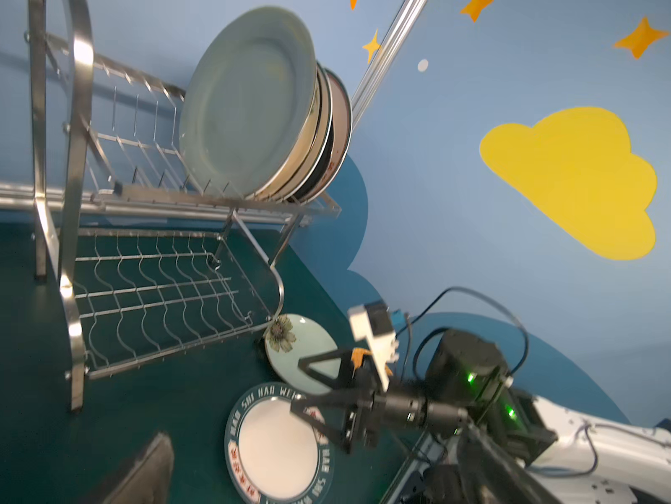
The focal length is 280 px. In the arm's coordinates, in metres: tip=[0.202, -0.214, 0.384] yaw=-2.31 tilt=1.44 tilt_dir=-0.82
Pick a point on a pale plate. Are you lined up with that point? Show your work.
Pale plate: at (250, 88)
Where the gripper would land if it went straight down: below the image
Gap right in the image ≈ -0.104 m
Gap up in the image ≈ 0.377 m
Image right, in the arm's axes = (cos(yaw), sin(yaw)) = (cos(-2.31), sin(-2.31)) = (-0.674, -0.739)
Image up, in the arm's axes = (-sin(yaw), cos(yaw)) = (0.739, -0.674)
Move = gap right * image right + gap up * image up = -0.104 * (-0.674, -0.739) + 0.377 * (0.739, -0.674) = (0.349, -0.177) m
Goal = tip + move = (0.202, -0.214) + (0.349, -0.177) = (0.551, -0.391) m
Length of the move = sqrt(0.349^2 + (-0.177)^2) = 0.391 m
Lined up (within 0.02 m)? 0.391 >= 0.02, so no
